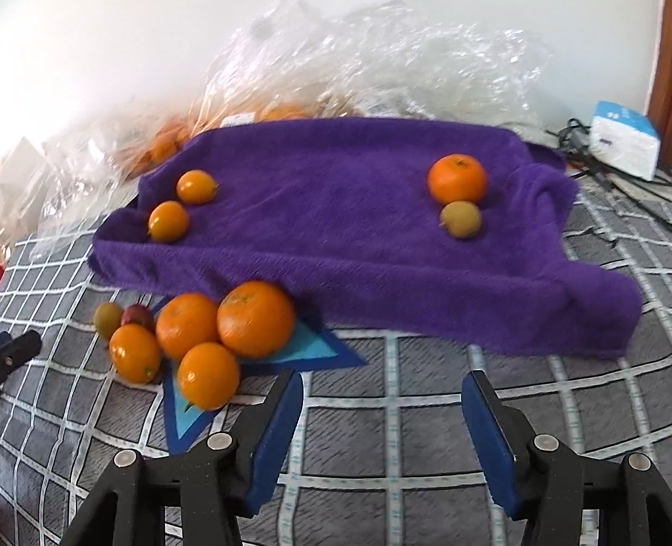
Query: Looking at this photo, what's the depth of the checked cloth at [418, 465]?
1. 234 millimetres
2. 119 millimetres
Result: 2. 119 millimetres
Query: Ranking the red fruit at [137, 316] and the white-blue box at [623, 137] by distance from the camera, which comes out farther?
1. the red fruit
2. the white-blue box
Result: 2. the white-blue box
Query: Find the depth of the purple towel at [348, 241].
1. 220 millimetres
2. 101 millimetres
Result: 1. 220 millimetres
Query: Identify whichever of point [415, 471] and the small brownish fruit at [461, 219] lies farther from the camera.
1. the small brownish fruit at [461, 219]
2. point [415, 471]
Result: 1. the small brownish fruit at [461, 219]
Query: Work out how far the yellow-green fruit at [108, 319] is from the camera's viewpoint.
1. 397 millimetres
2. 181 millimetres
3. 83 millimetres
4. 870 millimetres
Result: 2. 181 millimetres
